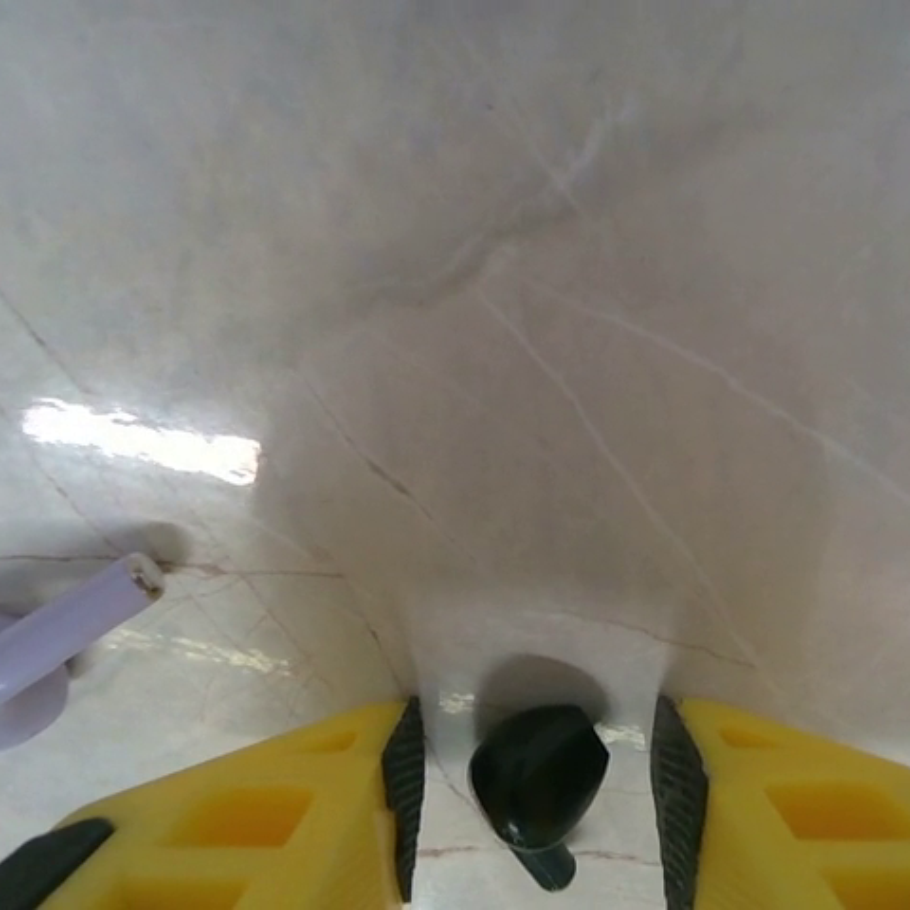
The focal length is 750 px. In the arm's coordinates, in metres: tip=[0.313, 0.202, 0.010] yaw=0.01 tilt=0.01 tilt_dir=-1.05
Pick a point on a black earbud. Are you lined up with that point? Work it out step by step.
Black earbud: pixel (539, 766)
Going straight down, the gripper lands at: (535, 738)
Error right in the picture: about 0.000 m
Error up in the picture: about 0.002 m
Picture right, in the arm's axes = (cos(yaw), sin(yaw)) = (cos(0.01), sin(0.01)) = (1.000, 0.010)
Picture up, in the arm's axes = (-sin(yaw), cos(yaw)) = (-0.010, 1.000)
Move = error right * picture right + error up * picture up = 0.000 * (1.000, 0.010) + 0.002 * (-0.010, 1.000) = (0.000, 0.002) m
New position = tip + move = (0.313, 0.202) + (0.000, 0.002) = (0.313, 0.204) m
Length of the move = sqrt(0.000^2 + 0.002^2) = 0.002 m
Lined up (within 0.02 m)? 0.002 < 0.02, so yes
